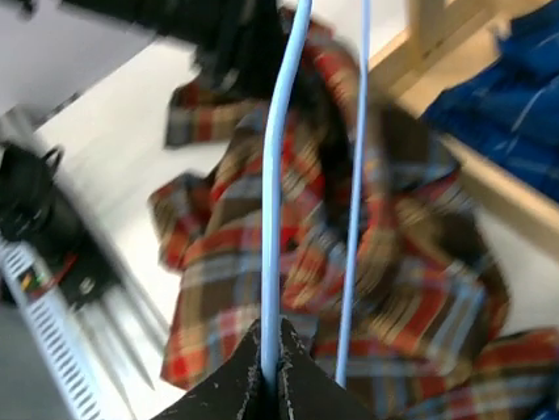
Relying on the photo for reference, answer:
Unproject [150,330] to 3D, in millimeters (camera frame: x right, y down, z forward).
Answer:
(-139, 129, 544)

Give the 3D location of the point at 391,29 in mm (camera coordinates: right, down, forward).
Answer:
(146, -234, 689)

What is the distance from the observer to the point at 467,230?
1.288 ft

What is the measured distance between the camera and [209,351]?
437 mm

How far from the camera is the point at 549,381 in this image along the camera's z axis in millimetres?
368

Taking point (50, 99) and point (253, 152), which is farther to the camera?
point (50, 99)

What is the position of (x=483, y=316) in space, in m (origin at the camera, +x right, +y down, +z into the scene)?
(0.141, 0.074, 0.348)

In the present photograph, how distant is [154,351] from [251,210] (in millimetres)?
180

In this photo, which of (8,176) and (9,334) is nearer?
(8,176)

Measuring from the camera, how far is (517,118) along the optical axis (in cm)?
52.9

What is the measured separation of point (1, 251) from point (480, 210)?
1.911ft

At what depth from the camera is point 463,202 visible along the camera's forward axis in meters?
0.405

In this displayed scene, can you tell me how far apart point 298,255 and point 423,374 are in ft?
0.483

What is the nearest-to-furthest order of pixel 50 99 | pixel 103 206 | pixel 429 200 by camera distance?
pixel 429 200, pixel 103 206, pixel 50 99

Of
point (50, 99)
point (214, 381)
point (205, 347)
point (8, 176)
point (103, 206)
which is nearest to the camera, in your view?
point (214, 381)

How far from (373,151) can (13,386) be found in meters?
0.469

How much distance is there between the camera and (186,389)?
17.62 inches

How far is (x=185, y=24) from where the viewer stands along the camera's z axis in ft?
1.163

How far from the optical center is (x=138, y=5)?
1.128 ft

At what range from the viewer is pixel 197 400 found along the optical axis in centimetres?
8.4

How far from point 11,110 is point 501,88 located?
70.4cm

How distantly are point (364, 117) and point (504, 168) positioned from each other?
240mm

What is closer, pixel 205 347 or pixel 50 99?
pixel 205 347
